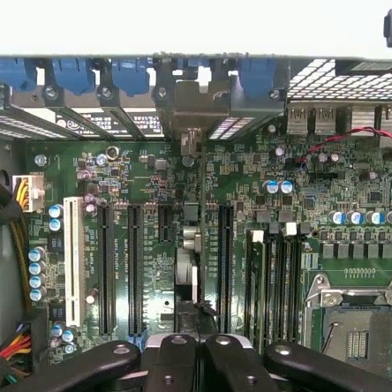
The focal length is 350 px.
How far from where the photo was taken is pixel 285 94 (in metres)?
0.131

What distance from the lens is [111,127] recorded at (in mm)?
186

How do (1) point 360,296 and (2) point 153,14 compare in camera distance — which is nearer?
(2) point 153,14

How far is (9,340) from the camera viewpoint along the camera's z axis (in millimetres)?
202

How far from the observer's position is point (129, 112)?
14.4 centimetres

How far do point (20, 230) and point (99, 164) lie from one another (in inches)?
2.70

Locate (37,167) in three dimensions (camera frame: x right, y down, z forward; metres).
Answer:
(-0.108, -0.020, 0.232)

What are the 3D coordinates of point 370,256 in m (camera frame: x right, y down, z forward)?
(0.119, 0.041, 0.241)

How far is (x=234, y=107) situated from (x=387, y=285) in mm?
194

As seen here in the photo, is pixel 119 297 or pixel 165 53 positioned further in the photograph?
pixel 119 297

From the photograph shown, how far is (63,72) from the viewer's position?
0.368 ft

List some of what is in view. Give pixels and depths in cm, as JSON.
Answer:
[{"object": "motherboard", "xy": [162, 192], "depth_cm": 23.7}]

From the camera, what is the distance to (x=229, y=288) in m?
0.241

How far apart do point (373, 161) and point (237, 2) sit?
0.195 m

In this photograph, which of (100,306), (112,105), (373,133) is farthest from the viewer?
(100,306)

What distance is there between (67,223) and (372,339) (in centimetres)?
22.6

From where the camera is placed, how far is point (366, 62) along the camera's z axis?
0.099 m

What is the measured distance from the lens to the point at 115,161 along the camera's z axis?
23.5cm
